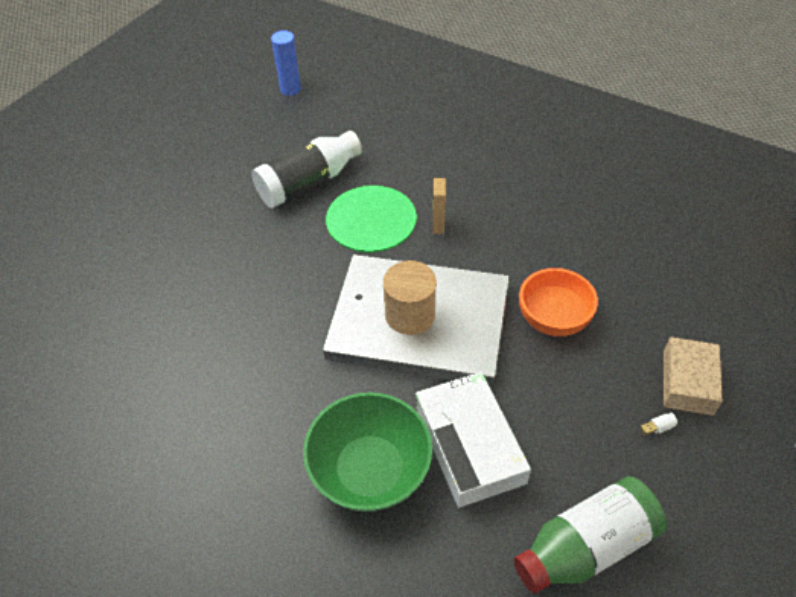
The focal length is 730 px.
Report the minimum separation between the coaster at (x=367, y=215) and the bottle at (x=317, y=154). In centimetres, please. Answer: 2.6
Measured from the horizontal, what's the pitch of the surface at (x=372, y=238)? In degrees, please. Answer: 0
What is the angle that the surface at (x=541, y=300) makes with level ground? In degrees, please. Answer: 0
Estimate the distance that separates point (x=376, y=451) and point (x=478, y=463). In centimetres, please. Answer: 9.6
